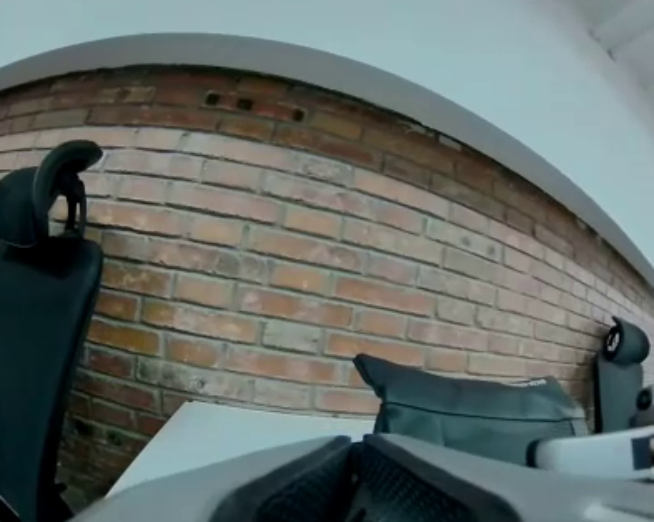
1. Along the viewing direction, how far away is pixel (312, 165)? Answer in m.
Approx. 0.532 m
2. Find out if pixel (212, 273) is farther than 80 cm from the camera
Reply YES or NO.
NO
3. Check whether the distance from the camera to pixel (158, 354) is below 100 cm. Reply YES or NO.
YES
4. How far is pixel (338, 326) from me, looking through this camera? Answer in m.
Approx. 0.489 m
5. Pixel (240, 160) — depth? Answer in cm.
Approx. 51.3 cm
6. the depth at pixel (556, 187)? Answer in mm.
Approx. 538 mm
